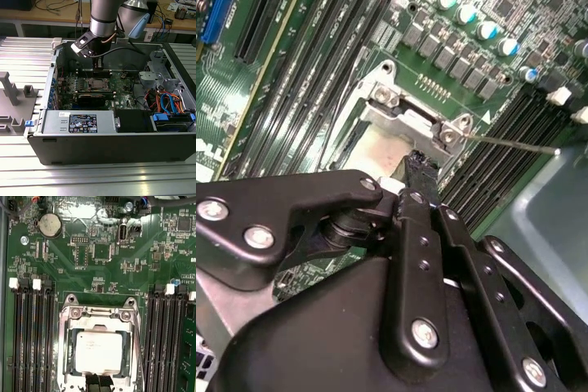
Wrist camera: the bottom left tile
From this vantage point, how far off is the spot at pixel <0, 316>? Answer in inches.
8 in.
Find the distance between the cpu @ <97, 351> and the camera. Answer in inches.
8 in.
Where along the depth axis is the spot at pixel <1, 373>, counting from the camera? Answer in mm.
202 mm.
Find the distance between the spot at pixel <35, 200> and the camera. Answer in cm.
18 cm.
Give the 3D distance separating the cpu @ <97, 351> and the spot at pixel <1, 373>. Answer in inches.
4 in.
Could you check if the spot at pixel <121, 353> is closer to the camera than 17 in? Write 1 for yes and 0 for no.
1
